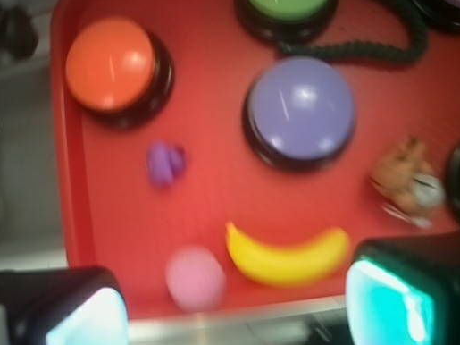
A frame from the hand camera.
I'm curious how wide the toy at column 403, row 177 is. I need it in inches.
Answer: 1.4 in
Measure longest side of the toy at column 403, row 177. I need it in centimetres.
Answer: 6.3 cm
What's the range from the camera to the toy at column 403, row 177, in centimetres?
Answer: 20.4 cm
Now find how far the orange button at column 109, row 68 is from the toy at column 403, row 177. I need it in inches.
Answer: 9.0 in
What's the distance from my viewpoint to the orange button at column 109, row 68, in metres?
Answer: 0.217 m
